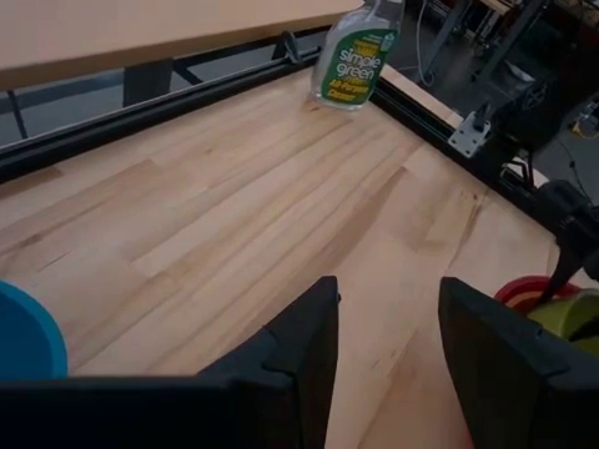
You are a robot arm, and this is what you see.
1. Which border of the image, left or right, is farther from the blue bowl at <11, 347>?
right
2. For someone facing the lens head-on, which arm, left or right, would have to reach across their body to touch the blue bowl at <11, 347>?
left
